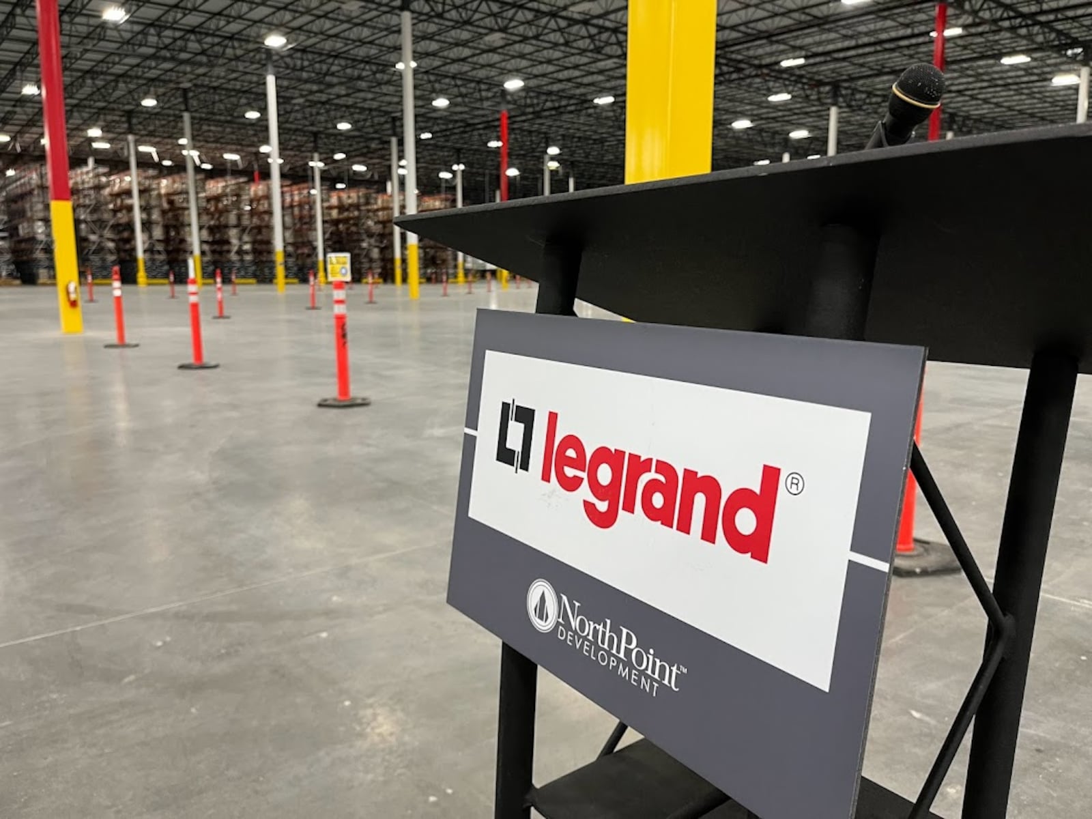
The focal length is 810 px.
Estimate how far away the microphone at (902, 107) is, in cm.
93.5
